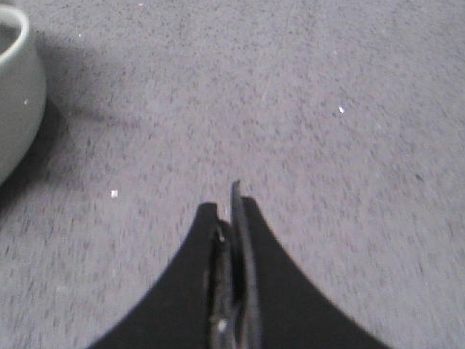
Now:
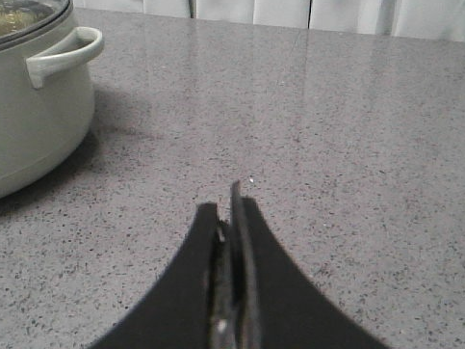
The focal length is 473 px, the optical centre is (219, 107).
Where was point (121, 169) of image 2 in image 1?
[86, 178]
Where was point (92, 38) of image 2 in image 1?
[16, 26]
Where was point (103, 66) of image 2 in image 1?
[64, 4]
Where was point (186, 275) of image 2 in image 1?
on the gripper
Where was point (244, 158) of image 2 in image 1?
[241, 158]
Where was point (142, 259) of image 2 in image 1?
hidden
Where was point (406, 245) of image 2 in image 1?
[451, 307]
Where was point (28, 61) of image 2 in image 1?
out of view
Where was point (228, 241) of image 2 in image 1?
on the gripper
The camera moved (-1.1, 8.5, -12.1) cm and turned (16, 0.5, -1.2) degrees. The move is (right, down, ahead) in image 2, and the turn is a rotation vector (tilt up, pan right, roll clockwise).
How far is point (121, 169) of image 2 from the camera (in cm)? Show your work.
Same point in image 1: (86, 178)
Lens distortion: small
With the camera's turn undone = (86, 178) rotated by (-16, -0.5, 1.2) degrees = (67, 320)
Parallax in y = 320 - 169 = 151 px
Pixels from centre = 320 - 107 = 213 px
Depth = (focal length * move down - pixels from centre * move ahead) / parallax = (473 * 8.5 - 213 * (-12.1)) / 151 = (4020.5 - (-2577.3)) / 151 = 6597.8 / 151 = 43.7 cm
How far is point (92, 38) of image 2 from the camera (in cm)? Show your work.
Same point in image 1: (16, 26)
Lens distortion: small
With the camera's turn undone = (16, 26) rotated by (-16, -0.5, 1.2) degrees = (13, 155)
Parallax in y = 155 - 38 = 117 px
Pixels from centre = 155 - 107 = 48 px
Depth = (focal length * move down - pixels from centre * move ahead) / parallax = (473 * 8.5 - 48 * (-12.1)) / 117 = (4020.5 - (-580.8)) / 117 = 4601.3 / 117 = 39.3 cm
